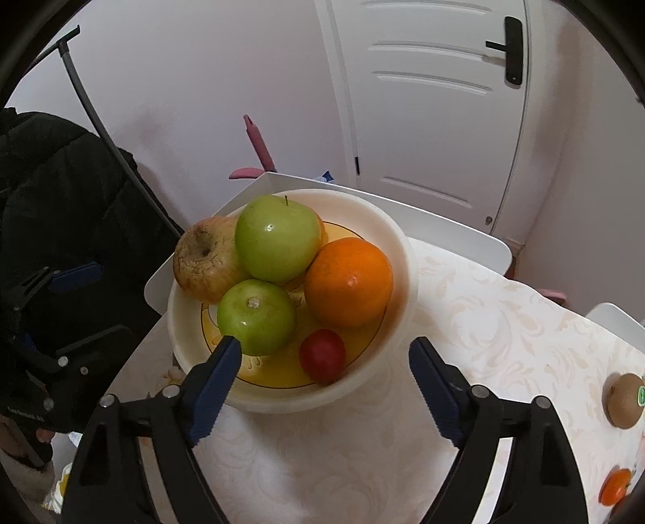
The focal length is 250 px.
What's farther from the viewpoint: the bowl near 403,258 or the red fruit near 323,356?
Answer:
Between the bowl near 403,258 and the red fruit near 323,356, the one lying at greater depth is the bowl.
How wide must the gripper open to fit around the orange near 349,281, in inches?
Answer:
Side to side, the width of the orange near 349,281 is about 2.2in.
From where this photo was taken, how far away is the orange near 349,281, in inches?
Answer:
The range from the camera to the orange near 349,281 is 5.6in.
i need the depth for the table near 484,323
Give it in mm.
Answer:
In this image, the depth of the table near 484,323 is roughly 157mm.
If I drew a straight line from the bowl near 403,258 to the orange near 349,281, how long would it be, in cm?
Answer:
Between the bowl near 403,258 and the orange near 349,281, the distance is 5.3cm.
